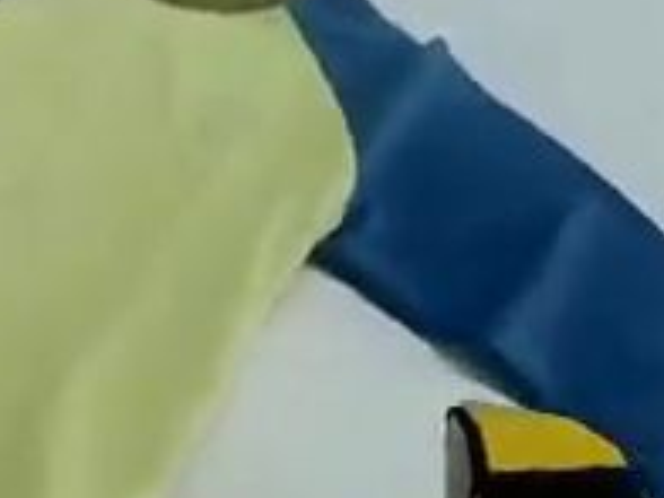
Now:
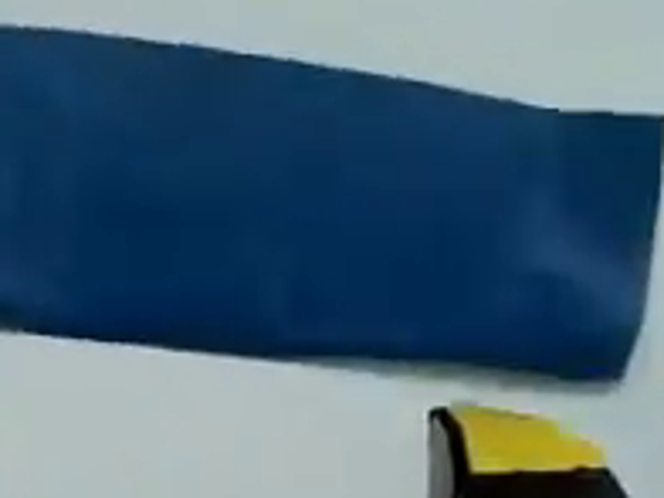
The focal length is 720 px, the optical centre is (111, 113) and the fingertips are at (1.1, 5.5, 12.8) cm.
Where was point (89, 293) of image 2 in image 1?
[590, 408]
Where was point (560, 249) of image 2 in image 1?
out of view
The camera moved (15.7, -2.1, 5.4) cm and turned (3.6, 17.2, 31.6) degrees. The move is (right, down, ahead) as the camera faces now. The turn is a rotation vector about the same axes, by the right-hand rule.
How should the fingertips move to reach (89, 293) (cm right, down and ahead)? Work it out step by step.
Same point in image 1: (590, 408)
Lens distortion: too large to triangulate
Estimated depth ≈ 20.9 cm
Right of the camera = (x - centre x) * depth / focal length = (89 - 111) * 20.9 / 720 = -0.6 cm
Down from the camera = (y - centre y) * depth / focal length = (293 - 113) * 20.9 / 720 = 5.2 cm
Offset = (right, down, depth) - fingertips = (-0.6, 5.2, 20.9) - (1.1, 5.5, 12.8) = (-1.7, -0.3, 8.1) cm
Is that point where the fingertips would close? no
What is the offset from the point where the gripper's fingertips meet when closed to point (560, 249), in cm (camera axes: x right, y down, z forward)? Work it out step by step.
Same point in image 1: out of view, so can't triangulate
Estimated depth ≈ 16.5 cm
Right of the camera ≈ 12.2 cm
Down from the camera ≈ 3.7 cm
Offset = (right, down, depth) - fingertips = (12.2, 3.7, 16.5) - (1.1, 5.5, 12.8) = (11.1, -1.8, 3.7) cm
Is that point where the fingertips would close? no
